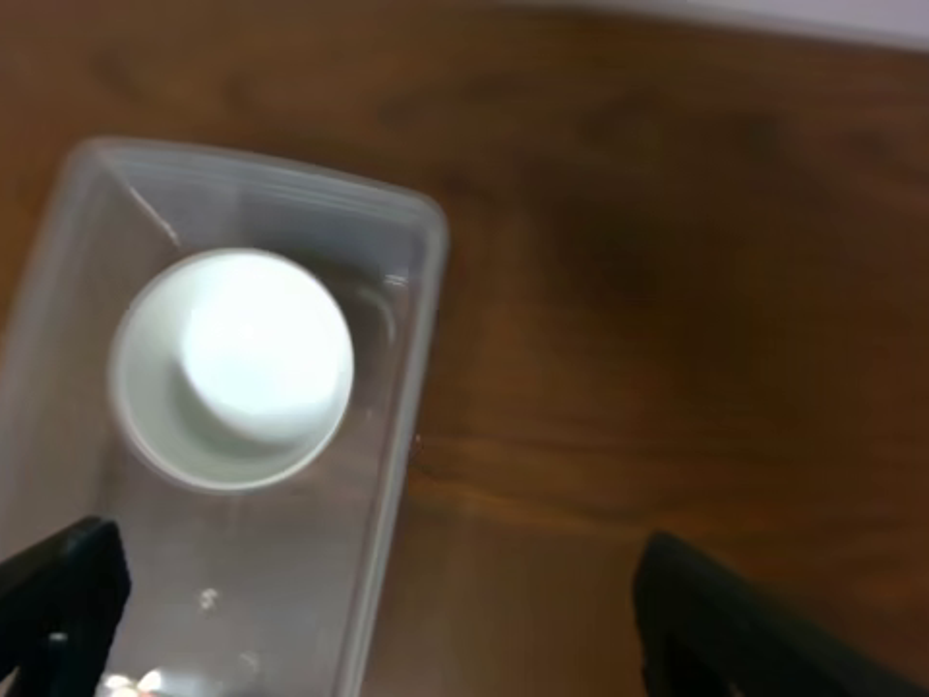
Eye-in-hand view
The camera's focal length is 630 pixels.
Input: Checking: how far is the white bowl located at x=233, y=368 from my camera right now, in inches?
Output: 13.3
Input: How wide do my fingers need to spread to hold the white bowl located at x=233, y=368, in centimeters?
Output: 11.8
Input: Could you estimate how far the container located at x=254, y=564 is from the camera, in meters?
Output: 0.350
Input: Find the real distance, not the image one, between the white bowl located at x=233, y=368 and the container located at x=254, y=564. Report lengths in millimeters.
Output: 111
